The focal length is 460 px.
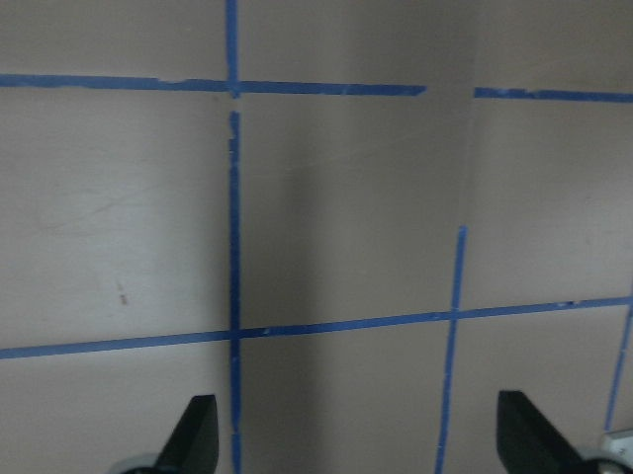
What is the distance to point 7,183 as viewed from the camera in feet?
1.296

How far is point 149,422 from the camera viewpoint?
0.481m

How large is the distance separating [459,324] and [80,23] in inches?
18.74

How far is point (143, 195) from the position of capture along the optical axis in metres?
0.422

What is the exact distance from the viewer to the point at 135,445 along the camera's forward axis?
1.586ft

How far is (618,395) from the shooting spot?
622 mm

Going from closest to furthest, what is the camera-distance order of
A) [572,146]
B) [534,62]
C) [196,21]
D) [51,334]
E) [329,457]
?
[196,21], [51,334], [534,62], [572,146], [329,457]

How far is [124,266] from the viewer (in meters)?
0.435

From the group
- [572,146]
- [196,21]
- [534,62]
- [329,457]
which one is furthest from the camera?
[329,457]

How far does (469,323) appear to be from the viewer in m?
0.536

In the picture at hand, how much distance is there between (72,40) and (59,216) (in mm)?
150

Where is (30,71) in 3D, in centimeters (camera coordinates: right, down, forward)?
(-24.1, -13.5, 37.7)

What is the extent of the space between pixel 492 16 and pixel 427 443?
48.7 cm

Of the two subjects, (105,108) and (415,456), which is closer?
(105,108)

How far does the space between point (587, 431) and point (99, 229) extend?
2.160 feet

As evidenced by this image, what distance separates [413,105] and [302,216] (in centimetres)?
15.5

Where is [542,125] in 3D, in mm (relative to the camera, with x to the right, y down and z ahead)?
(231, -117, 490)

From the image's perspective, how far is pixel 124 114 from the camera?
400 millimetres

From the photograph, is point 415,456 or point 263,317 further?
point 415,456

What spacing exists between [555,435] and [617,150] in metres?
0.512

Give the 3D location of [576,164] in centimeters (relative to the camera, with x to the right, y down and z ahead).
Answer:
(27.9, -8.0, 51.1)

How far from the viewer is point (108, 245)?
42.7cm

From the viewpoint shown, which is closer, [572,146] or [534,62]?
[534,62]
